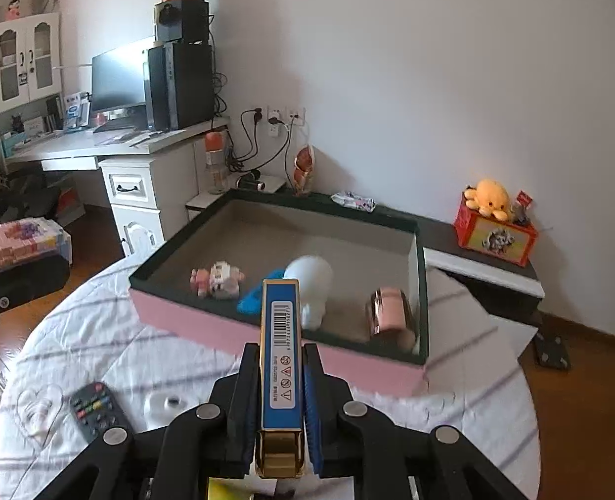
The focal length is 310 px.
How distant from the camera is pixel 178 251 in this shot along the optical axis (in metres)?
0.329

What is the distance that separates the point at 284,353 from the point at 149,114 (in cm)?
126.8

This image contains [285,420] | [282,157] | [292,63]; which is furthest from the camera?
[282,157]

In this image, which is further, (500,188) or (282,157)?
(282,157)

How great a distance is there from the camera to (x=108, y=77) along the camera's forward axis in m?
1.166

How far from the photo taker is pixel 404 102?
107.9cm

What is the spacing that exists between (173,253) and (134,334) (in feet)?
0.335

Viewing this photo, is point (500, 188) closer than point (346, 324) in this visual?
No

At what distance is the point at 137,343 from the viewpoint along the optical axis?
0.841 ft

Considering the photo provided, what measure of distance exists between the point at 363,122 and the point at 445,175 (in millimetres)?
405

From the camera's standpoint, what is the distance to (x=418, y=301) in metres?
0.276

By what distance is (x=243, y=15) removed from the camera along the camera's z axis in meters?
1.033

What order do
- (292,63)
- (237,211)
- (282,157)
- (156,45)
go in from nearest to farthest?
(237,211), (156,45), (292,63), (282,157)

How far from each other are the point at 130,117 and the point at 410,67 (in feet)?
4.568

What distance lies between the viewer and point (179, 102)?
100.9 centimetres

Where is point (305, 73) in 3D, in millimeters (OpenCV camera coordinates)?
(9, -738, 1125)

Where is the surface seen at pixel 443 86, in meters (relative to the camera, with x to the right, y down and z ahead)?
(0.545, -0.650, 0.995)

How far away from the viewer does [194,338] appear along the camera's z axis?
0.875 ft

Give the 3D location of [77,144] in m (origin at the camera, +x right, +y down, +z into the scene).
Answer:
(-1.061, -0.535, 1.080)

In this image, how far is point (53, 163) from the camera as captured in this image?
1041mm

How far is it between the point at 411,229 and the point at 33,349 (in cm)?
49.3

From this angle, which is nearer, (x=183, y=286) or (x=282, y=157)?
(x=183, y=286)

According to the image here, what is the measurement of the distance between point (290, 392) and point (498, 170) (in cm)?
134.5
